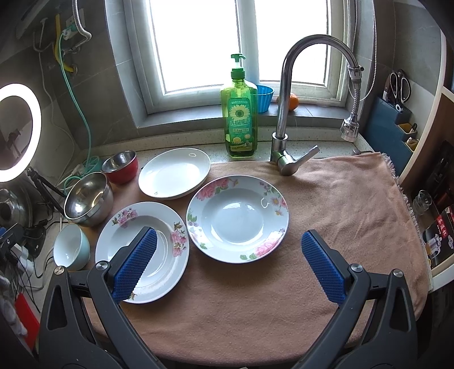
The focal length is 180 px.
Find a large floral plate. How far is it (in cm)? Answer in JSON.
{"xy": [165, 255], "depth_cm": 26.5}
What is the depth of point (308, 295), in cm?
21.1
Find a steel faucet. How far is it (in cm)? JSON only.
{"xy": [282, 113], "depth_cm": 33.6}
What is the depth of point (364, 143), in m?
0.449
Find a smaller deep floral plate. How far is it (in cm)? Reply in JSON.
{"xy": [236, 217], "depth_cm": 32.1}
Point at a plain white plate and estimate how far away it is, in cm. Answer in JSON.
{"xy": [174, 176], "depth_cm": 41.7}
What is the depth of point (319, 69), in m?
0.524
